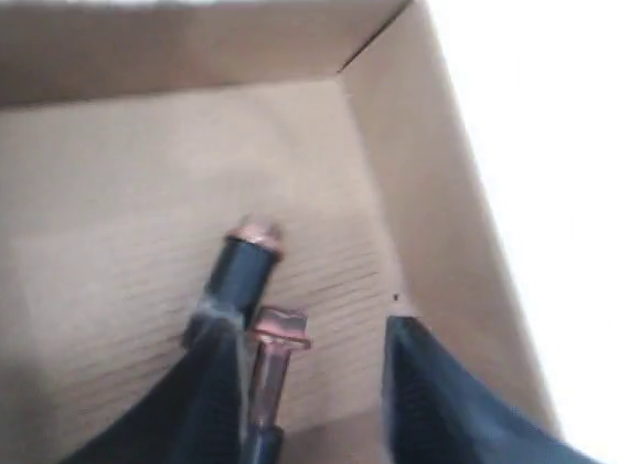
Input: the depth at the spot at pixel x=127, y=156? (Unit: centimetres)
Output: About 19.1cm
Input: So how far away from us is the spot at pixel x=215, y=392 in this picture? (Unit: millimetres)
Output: About 92mm
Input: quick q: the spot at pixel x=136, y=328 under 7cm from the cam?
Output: No
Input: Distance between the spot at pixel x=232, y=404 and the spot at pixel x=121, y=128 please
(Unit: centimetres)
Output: About 12.2cm
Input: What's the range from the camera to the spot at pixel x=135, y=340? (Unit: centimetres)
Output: About 17.9cm
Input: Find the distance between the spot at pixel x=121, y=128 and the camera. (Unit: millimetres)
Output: About 192mm
